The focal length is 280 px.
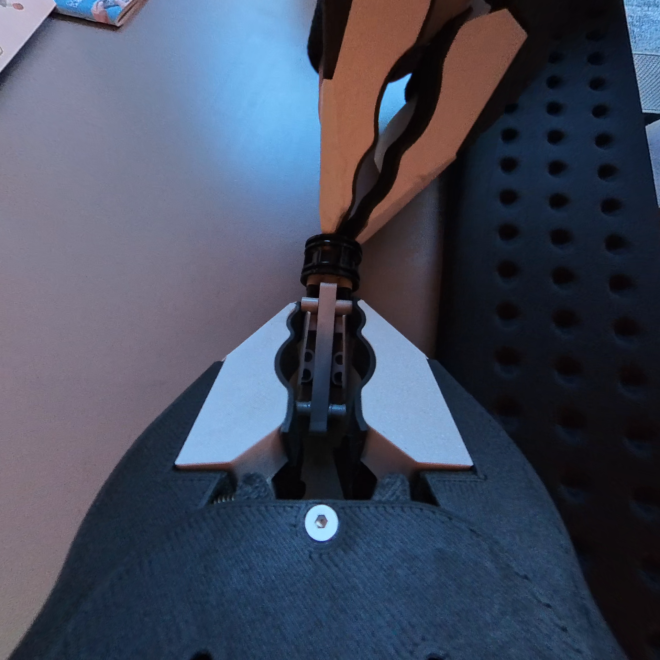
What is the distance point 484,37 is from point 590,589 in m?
0.198

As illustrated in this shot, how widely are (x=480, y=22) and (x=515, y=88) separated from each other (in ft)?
0.087

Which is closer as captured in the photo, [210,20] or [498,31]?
[498,31]

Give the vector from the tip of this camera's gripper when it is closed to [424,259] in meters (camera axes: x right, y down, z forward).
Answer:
(0.055, -0.027, 0.008)

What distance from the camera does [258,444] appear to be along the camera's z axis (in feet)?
0.221

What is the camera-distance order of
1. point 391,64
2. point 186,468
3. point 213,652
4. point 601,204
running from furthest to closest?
point 601,204
point 391,64
point 186,468
point 213,652

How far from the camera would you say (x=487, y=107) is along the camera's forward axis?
0.111 m

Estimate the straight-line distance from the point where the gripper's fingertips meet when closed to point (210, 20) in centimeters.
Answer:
28.1

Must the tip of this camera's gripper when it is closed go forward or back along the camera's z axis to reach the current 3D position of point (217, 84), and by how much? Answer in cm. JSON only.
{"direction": "forward", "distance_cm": 6.0}

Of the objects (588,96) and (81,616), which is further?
(588,96)

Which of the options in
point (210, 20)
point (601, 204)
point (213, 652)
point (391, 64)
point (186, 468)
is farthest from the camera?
point (210, 20)

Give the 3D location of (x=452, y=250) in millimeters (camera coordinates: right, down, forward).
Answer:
(65, -43, 148)

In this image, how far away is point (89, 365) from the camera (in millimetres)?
155

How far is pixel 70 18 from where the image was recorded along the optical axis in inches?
9.77

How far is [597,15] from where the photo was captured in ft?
0.576

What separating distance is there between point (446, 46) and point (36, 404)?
0.251 meters

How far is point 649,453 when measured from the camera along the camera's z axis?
10.6 cm

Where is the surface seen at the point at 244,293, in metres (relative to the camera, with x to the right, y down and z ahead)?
(-0.050, -0.021, 0.162)

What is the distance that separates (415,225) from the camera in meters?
0.167

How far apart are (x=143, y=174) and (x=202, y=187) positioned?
4.6cm

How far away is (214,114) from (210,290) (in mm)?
142

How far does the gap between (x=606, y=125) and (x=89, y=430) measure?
0.321 meters

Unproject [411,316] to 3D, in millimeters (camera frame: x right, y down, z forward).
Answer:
(45, -7, 151)

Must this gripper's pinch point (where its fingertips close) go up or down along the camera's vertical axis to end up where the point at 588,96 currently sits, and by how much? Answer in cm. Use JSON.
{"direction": "up", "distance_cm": 11.8}

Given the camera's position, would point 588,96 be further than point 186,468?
Yes

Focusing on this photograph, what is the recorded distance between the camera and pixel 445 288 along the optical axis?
145mm

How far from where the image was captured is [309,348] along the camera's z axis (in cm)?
13.2
